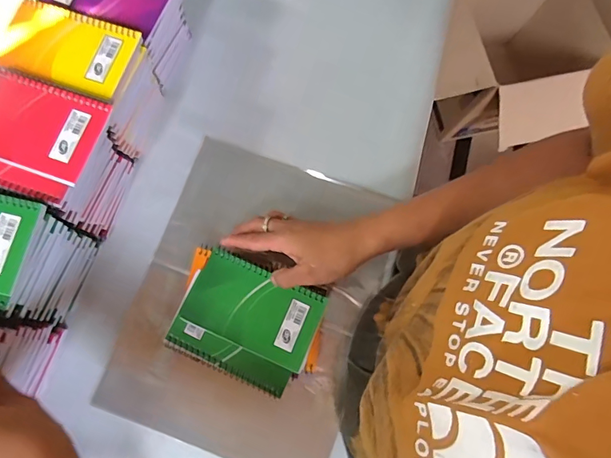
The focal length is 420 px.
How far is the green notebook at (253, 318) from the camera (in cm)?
42.6
